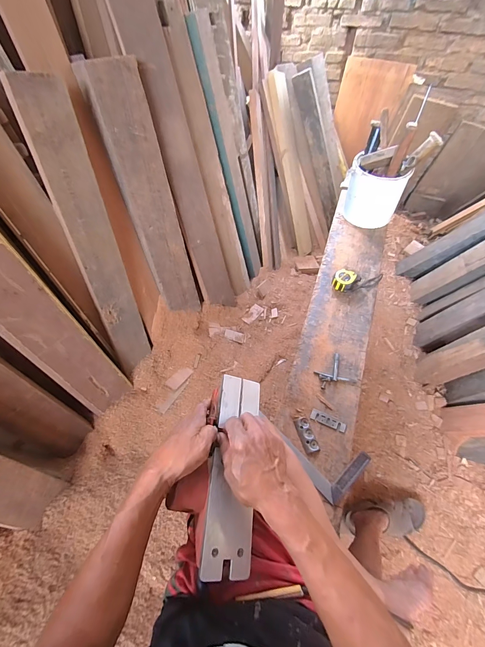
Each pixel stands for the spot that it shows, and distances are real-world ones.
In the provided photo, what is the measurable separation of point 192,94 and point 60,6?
0.347 meters

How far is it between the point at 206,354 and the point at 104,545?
2.342 ft

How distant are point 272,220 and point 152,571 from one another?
55.96 inches

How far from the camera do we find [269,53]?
134.5 cm

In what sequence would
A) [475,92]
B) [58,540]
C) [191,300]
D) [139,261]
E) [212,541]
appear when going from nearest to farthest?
[212,541] → [58,540] → [139,261] → [191,300] → [475,92]

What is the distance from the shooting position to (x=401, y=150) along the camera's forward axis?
2.651 feet

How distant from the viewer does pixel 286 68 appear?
137.2 cm

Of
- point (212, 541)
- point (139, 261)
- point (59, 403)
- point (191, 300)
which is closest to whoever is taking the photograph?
point (212, 541)

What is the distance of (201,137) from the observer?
35.60 inches

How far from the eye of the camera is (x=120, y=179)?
783 millimetres

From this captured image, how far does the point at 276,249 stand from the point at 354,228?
56.1 cm

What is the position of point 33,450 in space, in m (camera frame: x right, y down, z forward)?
(-0.555, 0.336, 0.792)

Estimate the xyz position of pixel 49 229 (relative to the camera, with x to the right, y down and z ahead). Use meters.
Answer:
(-0.461, -0.224, 0.713)

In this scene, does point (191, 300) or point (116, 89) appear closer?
point (116, 89)

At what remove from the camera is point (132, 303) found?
2.969 feet

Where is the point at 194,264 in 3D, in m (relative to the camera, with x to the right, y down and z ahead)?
(-0.171, -0.210, 1.072)

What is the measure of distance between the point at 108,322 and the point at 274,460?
65.5 centimetres

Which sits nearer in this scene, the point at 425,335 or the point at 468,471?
the point at 468,471

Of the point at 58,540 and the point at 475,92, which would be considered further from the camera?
the point at 475,92

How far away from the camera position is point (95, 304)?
0.824 metres

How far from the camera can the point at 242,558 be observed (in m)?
0.421

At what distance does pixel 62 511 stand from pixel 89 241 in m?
0.656

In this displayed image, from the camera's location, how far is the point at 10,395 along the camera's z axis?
697 millimetres
